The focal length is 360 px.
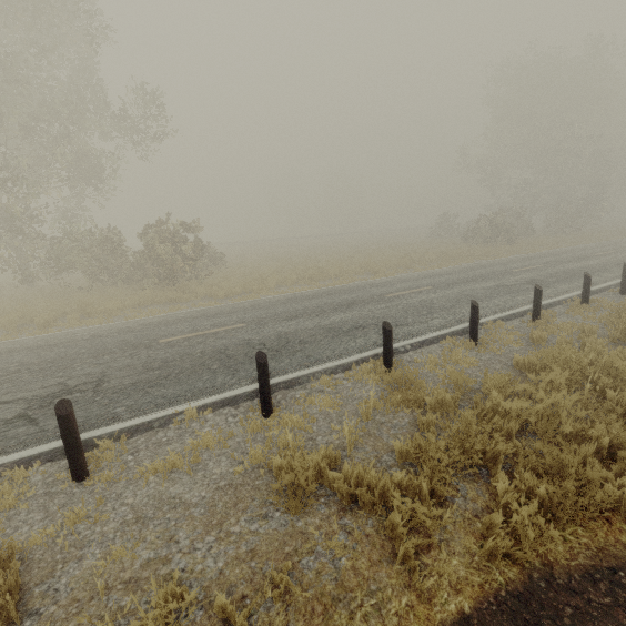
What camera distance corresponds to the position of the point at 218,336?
914cm

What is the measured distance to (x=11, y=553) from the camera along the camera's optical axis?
3436 millimetres

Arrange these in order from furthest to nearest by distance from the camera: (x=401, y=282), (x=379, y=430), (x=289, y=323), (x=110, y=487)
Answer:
(x=401, y=282) → (x=289, y=323) → (x=379, y=430) → (x=110, y=487)

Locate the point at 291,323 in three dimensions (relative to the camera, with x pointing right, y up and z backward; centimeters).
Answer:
(-59, -28, -990)

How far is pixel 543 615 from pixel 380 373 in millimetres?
4213

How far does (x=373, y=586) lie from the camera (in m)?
3.18

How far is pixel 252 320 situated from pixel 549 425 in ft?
25.1

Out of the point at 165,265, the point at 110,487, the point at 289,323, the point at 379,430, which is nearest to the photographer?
the point at 110,487

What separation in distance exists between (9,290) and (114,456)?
19211 millimetres

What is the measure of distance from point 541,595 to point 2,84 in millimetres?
24526

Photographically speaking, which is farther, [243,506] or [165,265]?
[165,265]

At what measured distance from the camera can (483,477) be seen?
13.9ft

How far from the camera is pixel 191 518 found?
12.8 feet

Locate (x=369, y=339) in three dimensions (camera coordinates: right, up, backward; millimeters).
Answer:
(1354, -615, -8485)

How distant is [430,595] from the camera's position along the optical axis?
3.12 metres

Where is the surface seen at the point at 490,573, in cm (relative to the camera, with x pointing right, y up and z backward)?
(163, -238, -329)

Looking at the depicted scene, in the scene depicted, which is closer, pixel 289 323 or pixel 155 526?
pixel 155 526

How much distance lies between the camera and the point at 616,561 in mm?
3317

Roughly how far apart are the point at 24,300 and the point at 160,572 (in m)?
18.7

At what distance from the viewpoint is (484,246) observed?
25877 millimetres

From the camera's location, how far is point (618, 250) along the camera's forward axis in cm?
2032

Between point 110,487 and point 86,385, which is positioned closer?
point 110,487
